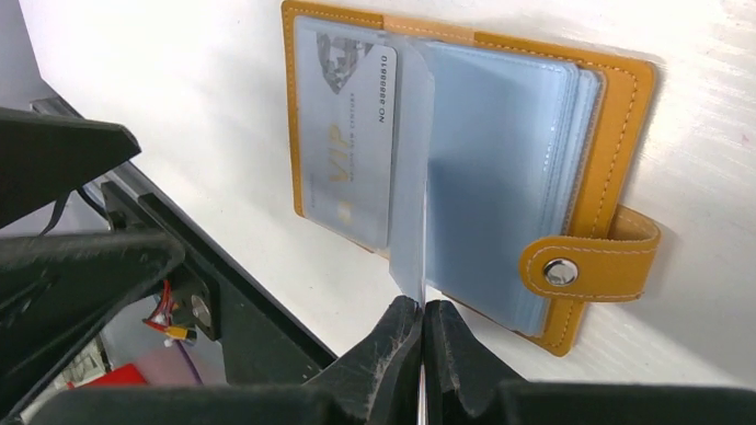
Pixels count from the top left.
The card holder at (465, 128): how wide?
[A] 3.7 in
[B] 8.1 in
A
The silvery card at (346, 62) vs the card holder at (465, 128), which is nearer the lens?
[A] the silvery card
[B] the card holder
B
